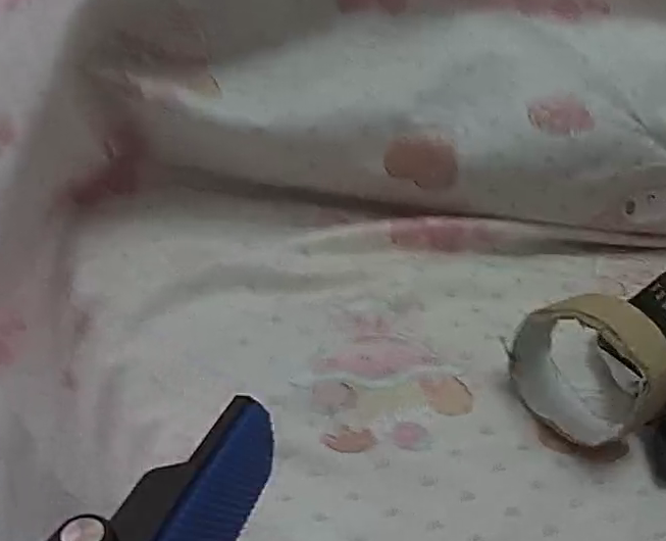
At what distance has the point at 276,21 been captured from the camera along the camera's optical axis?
0.863 ft

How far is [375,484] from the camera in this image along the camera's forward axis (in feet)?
0.588

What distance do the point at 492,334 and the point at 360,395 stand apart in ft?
0.183

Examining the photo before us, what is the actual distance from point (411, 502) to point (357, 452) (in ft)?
0.077

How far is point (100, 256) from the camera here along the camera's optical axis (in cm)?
26.9

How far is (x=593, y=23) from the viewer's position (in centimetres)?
26.6

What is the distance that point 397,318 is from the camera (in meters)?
0.224

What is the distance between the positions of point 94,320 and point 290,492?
4.69 inches

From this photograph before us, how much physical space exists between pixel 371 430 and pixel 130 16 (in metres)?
0.182

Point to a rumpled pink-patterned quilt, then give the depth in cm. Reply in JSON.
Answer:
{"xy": [410, 16], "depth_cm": 27.6}

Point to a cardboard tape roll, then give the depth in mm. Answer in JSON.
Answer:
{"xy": [594, 374], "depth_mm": 209}

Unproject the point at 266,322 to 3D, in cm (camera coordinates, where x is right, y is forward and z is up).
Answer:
(-2.4, 22.4, -1.8)

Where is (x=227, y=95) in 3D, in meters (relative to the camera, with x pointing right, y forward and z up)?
(-0.047, 0.256, 0.072)

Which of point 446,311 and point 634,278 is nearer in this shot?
point 446,311

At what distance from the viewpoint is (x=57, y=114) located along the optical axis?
24.4 centimetres

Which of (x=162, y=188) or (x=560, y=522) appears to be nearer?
(x=560, y=522)

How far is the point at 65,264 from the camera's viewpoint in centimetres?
28.4

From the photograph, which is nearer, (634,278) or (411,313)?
(411,313)

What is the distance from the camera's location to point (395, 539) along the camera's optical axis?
0.165m
